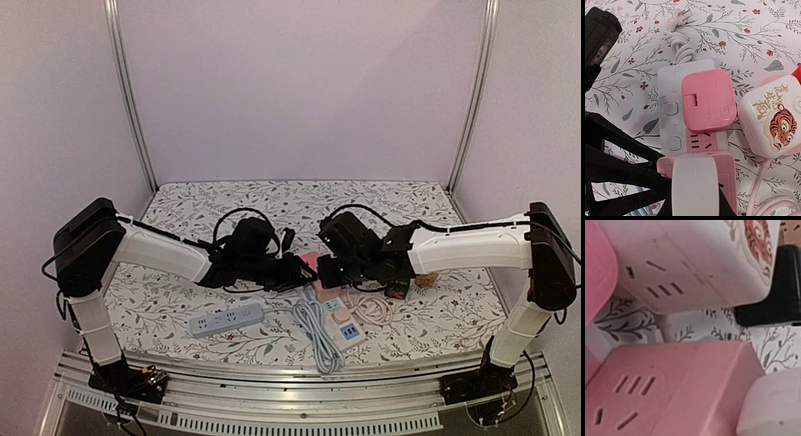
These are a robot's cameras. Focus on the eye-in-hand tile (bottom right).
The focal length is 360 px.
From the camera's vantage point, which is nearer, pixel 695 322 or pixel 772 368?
pixel 695 322

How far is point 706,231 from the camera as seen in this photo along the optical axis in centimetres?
10.8

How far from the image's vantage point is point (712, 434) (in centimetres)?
9.0

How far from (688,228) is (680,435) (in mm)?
60

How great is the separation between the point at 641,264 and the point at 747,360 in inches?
2.05

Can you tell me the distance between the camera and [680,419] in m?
0.094

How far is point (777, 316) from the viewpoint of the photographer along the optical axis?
0.267 meters

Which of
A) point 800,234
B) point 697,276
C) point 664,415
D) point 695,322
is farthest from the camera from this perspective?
point 800,234

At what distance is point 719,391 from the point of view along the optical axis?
9.6cm

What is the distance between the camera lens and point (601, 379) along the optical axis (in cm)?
12.8

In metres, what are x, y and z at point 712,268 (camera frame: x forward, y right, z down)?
(0.121, 0.007, -0.020)

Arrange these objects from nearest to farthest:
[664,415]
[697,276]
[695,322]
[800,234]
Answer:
[664,415]
[697,276]
[695,322]
[800,234]

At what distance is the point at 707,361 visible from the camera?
0.107 meters

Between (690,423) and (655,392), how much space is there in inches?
0.78

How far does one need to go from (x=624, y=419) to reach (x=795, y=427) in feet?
0.168

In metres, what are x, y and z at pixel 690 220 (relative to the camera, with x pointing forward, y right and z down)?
(0.105, -0.001, -0.032)

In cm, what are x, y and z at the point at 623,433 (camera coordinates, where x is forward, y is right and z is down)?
(10.0, -2.0, 3.1)

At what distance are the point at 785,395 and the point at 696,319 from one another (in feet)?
0.532

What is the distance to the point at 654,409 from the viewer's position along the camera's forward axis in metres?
0.102

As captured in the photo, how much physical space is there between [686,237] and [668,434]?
5.9 centimetres

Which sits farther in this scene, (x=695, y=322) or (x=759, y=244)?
(x=695, y=322)

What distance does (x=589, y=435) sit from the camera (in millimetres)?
106
